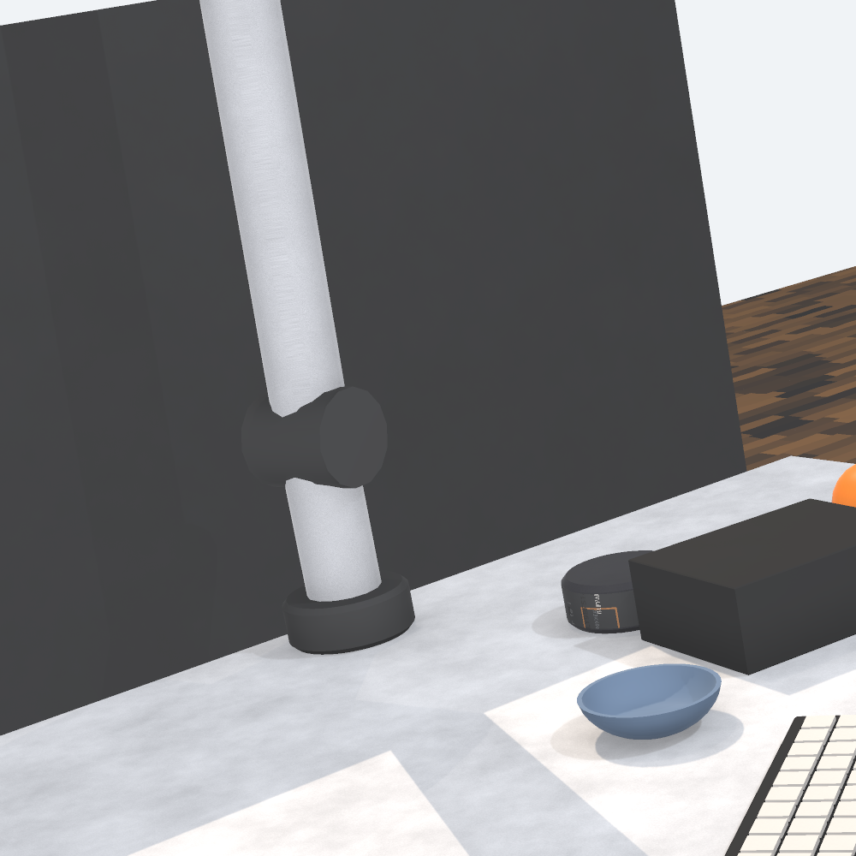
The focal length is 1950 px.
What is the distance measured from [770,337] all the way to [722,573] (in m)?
5.039

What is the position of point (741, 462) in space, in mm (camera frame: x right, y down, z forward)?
(291, 32, 1807)

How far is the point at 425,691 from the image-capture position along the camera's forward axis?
4.242ft

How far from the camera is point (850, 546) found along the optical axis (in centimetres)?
124.0

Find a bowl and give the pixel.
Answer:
(650, 699)

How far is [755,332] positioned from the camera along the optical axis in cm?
631.3

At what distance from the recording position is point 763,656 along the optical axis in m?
1.214

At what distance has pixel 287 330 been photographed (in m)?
1.379

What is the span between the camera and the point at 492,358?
5.421 feet

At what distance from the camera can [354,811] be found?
1112 millimetres

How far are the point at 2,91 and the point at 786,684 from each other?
69.7 centimetres

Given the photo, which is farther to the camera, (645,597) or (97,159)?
(97,159)

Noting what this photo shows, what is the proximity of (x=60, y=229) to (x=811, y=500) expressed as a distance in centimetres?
57.9

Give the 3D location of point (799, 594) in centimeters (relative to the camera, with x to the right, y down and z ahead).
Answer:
(23.3, 10.4, 122.4)

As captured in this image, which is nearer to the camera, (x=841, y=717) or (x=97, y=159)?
(x=841, y=717)

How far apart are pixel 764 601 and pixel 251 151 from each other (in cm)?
47.1

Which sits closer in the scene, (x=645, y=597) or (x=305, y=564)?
(x=645, y=597)

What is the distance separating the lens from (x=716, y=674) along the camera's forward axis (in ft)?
3.791
